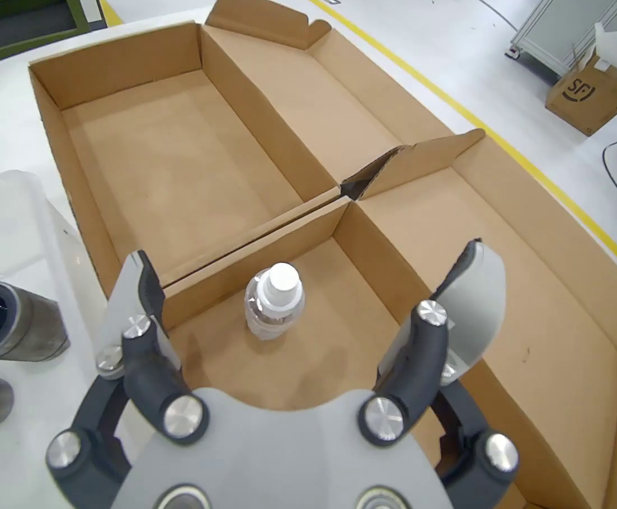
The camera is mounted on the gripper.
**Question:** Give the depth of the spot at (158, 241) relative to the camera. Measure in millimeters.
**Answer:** About 264 mm

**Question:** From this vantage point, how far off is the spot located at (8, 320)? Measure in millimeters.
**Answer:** About 160 mm

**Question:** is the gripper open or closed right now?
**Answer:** the gripper is open, with its fingers spread wide apart.

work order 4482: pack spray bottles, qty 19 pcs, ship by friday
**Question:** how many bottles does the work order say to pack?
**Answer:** 19 pcs

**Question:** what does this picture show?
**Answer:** it shows a two-fingered gripper over an open cardboard box with a small clear bottle with a white cap inside.

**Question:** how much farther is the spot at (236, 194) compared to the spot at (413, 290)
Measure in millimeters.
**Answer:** About 62 mm

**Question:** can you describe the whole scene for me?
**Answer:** a grey and black gripper reaches over two open cardboard boxes on a white surface, one empty and one holding a clear bottle with a white cap. on the left there's a translucent plastic bin with a dark grey cylindrical part in it. behind the boxes is a pale floor with a yellow line and another cardboard box off to the right.

